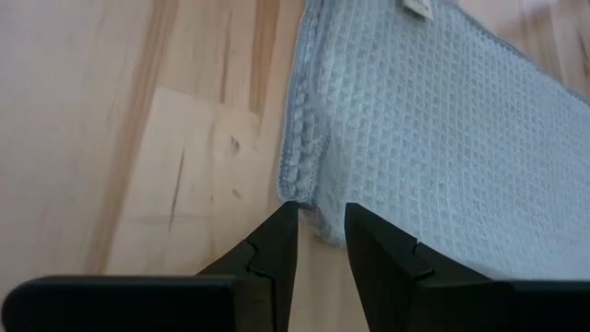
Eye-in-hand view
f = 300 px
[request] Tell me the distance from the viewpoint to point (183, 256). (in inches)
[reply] About 3.9 in.
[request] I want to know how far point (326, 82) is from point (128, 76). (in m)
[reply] About 0.076 m.
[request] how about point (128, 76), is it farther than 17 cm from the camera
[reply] Nope.
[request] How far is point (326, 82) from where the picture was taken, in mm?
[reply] About 130 mm.
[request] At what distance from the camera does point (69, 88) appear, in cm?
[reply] About 9.4 cm.
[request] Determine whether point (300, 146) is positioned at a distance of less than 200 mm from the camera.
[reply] Yep.
